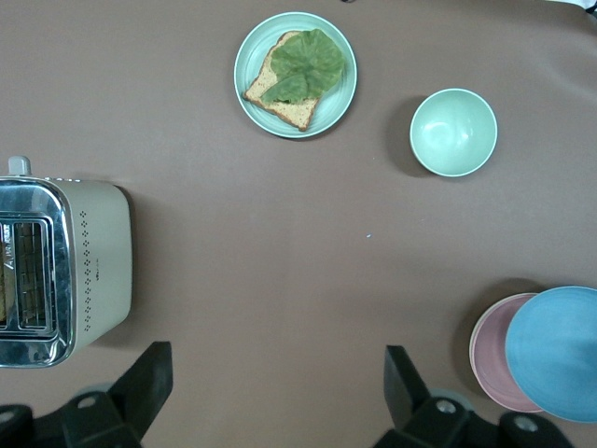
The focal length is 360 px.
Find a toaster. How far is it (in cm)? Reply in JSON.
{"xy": [65, 228], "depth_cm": 45.7}
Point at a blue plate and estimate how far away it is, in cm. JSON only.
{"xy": [552, 331], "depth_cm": 58.6}
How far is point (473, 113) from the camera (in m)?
0.575
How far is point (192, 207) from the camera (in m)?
0.626
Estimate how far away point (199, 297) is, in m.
0.638
